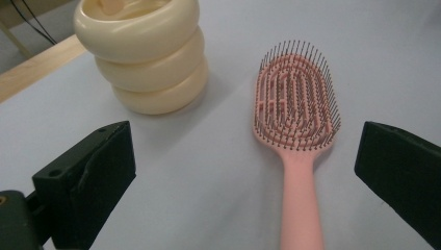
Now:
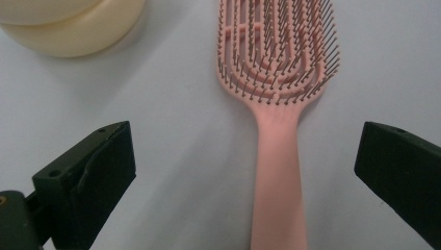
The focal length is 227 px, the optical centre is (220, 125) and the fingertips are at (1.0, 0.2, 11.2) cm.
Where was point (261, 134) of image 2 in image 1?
[286, 170]
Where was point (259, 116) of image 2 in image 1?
[284, 157]
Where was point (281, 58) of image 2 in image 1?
[299, 121]
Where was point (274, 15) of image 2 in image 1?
[293, 94]
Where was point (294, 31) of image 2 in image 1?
[308, 105]
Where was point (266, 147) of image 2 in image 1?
[290, 179]
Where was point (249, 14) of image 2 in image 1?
[276, 93]
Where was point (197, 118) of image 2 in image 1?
[236, 161]
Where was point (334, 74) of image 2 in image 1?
[338, 129]
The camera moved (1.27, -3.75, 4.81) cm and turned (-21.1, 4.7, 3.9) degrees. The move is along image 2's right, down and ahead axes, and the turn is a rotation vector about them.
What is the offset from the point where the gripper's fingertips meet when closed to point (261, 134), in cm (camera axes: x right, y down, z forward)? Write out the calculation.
In image 1: (286, 170)
Lens distortion: small
Without the rotation = (286, 170) rotated by (21.1, -4.7, -3.9) degrees = (266, 81)
Shift in y = 81 - 134 = -53 px
Pixels from centre = 81 - 125 = -44 px
Depth = (focal length * move down - pixels from centre * move ahead) / shift = (227 * (-3.75) - (-44) * 4.81) / (-53) = (-851.25 - (-211.64)) / (-53) = -639.61 / (-53) = 12.1 cm
Right of the camera = (x - centre x) * depth / focal length = (261 - 220) * 12.1 / 227 = 2.2 cm
Down from the camera = (y - centre y) * depth / focal length = (134 - 125) * 12.1 / 227 = 0.5 cm
From the fingertips = (right, down, depth) - fingertips = (2.2, 0.5, 12.1) - (1.0, 0.2, 11.2) = (1.2, 0.3, 0.9) cm
Between the fingers? maybe
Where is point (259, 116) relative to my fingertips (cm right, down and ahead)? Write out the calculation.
In image 1: (284, 157)
Lens distortion: small
Without the rotation = (284, 157) rotated by (21.1, -4.7, -3.9) degrees = (264, 69)
Shift in y = 69 - 116 = -47 px
Pixels from centre = 69 - 125 = -56 px
Depth = (focal length * move down - pixels from centre * move ahead) / shift = (227 * (-3.75) - (-56) * 4.81) / (-47) = (-851.25 - (-269.36)) / (-47) = -581.89 / (-47) = 12.4 cm
Right of the camera = (x - centre x) * depth / focal length = (259 - 220) * 12.4 / 227 = 2.1 cm
Down from the camera = (y - centre y) * depth / focal length = (116 - 125) * 12.4 / 227 = -0.5 cm
From the fingertips = (right, down, depth) - fingertips = (2.1, -0.5, 12.4) - (1.0, 0.2, 11.2) = (1.1, -0.7, 1.2) cm
Between the fingers? maybe
